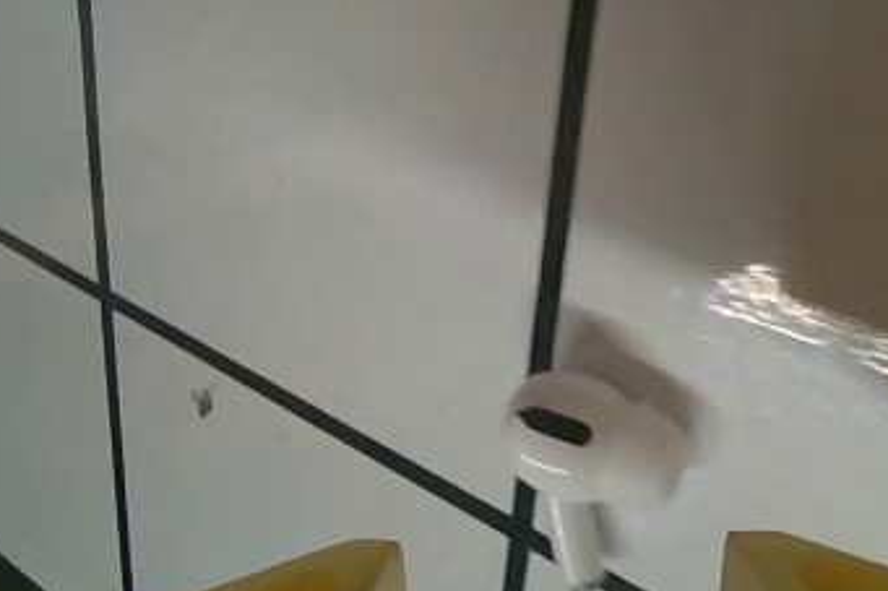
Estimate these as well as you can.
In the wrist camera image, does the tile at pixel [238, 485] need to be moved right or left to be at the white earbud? Right.
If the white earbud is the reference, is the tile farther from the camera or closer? Farther.
